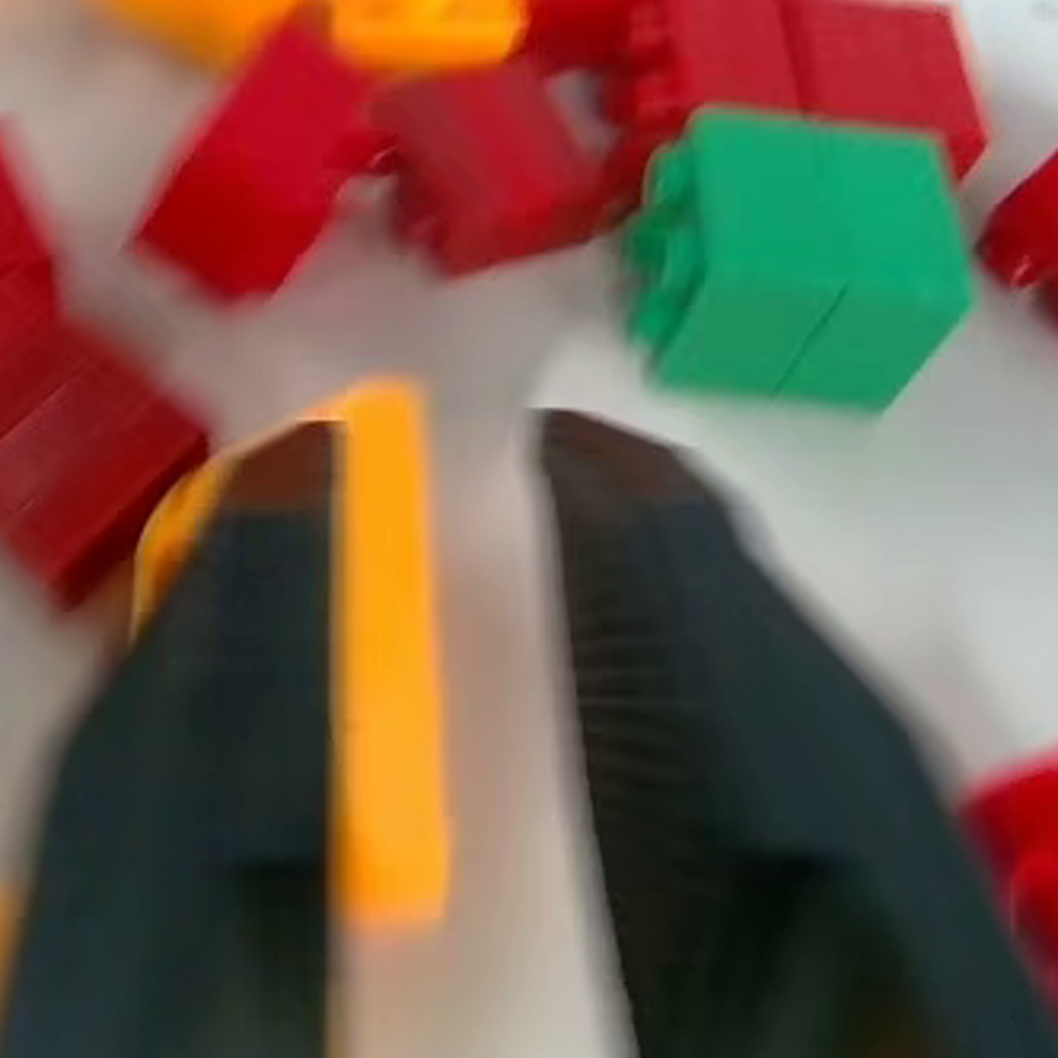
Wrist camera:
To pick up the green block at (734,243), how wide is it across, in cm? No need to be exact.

Maybe 3cm.

